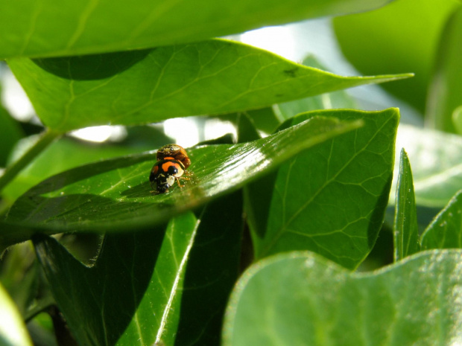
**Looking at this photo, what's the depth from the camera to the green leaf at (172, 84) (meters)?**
Approx. 0.109m.

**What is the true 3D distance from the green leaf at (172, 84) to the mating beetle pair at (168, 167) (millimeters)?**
Approx. 12mm.

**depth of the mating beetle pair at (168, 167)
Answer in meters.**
Approx. 0.109m.

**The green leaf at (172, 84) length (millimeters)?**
Approx. 56mm.

